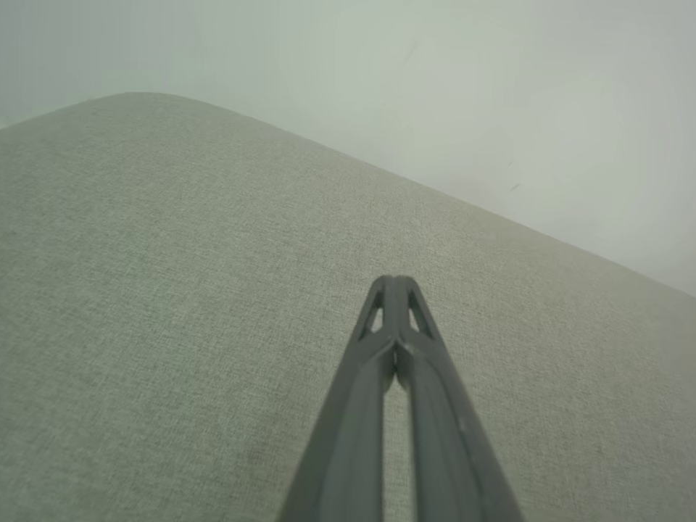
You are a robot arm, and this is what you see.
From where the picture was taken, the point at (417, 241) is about 32 centimeters away.
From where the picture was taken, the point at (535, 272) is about 35 centimeters away.
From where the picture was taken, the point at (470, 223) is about 40 centimeters away.
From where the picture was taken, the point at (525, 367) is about 24 centimeters away.
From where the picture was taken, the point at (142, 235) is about 24 centimeters away.
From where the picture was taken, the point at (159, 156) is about 33 centimeters away.
